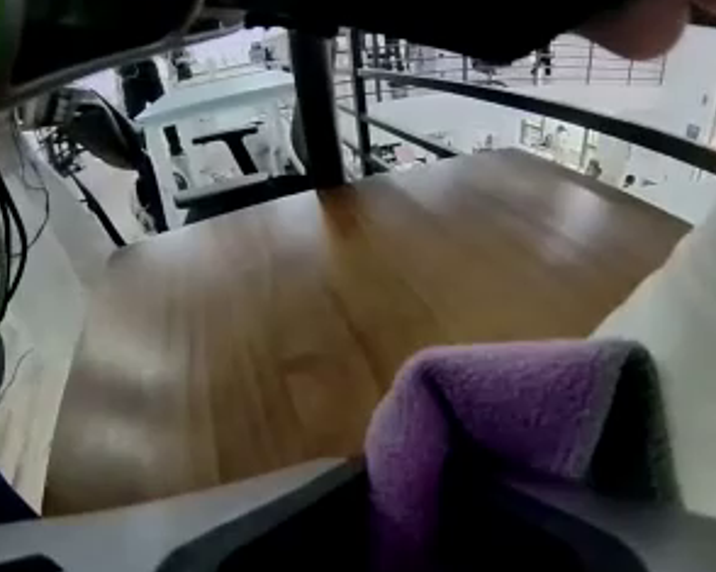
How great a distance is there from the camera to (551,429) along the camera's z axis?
8.0cm

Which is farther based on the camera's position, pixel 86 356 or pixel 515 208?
pixel 515 208

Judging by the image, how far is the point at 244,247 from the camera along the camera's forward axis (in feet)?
1.258

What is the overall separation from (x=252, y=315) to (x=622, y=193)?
451 mm

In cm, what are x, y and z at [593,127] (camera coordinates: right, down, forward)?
(37.4, -25.9, 49.2)

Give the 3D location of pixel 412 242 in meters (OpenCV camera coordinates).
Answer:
(0.052, -0.043, 0.348)

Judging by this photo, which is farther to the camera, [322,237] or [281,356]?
[322,237]

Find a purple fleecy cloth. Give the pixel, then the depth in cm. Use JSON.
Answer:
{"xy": [493, 402], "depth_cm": 8.6}

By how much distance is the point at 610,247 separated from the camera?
30.1 centimetres

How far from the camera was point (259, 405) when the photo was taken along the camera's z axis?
22.2 cm

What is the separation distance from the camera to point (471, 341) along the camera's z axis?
0.780 ft

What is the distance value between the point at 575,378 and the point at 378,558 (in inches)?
2.94

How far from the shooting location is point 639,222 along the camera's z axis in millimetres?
327

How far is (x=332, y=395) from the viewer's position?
22.0 centimetres

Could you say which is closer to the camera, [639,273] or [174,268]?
[639,273]

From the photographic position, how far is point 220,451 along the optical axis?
198 millimetres

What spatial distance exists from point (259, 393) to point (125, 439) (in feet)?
0.308
